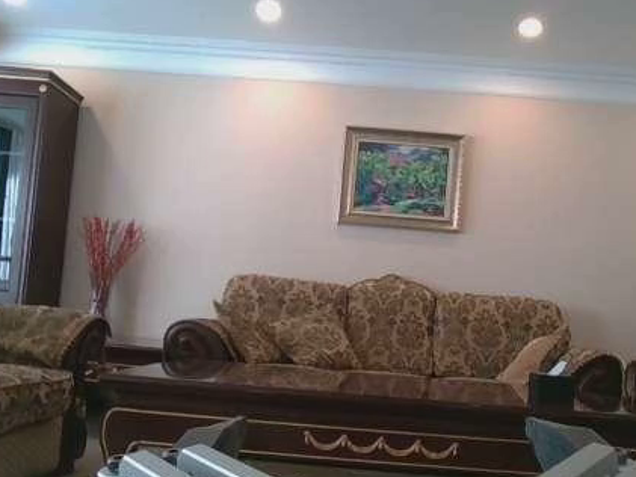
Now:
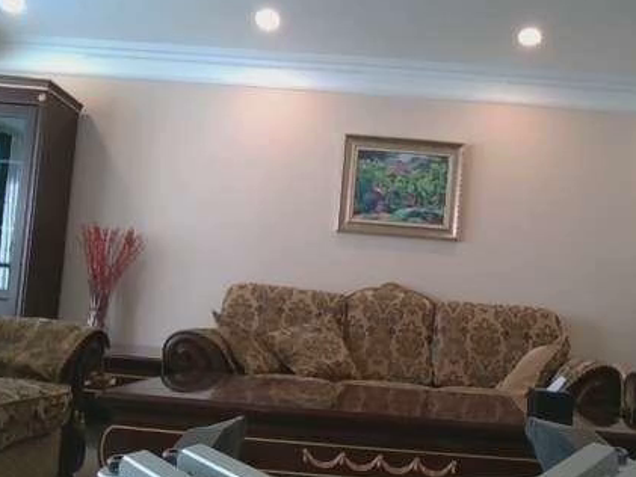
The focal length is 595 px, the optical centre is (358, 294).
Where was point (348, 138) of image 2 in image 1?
[348, 129]
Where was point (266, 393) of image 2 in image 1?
[267, 381]
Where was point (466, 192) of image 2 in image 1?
[466, 184]
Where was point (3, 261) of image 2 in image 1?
[4, 255]
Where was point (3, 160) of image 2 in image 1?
[4, 152]
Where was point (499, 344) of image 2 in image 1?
[500, 335]
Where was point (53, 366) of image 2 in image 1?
[55, 352]
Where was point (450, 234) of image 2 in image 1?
[451, 226]
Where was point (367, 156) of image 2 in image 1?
[368, 147]
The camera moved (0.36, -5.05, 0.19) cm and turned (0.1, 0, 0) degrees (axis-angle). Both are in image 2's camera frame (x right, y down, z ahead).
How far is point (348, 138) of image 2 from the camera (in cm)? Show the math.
Same point in image 1: (348, 129)
Lens distortion: small
Corrected for the turn = (348, 129) rotated by (-0.1, 0, 0) degrees = (348, 130)
Shift in y = 130 − 138 = -8 px, too small to triangulate
Estimated depth ≈ 393.8 cm
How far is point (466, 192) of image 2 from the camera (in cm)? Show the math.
Same point in image 1: (466, 184)
Lens distortion: small
Corrected for the turn = (466, 184) rotated by (-0.1, 0, 0) degrees = (466, 185)
Shift in y = 185 − 192 = -7 px, too small to triangulate
Estimated depth ≈ 392.5 cm
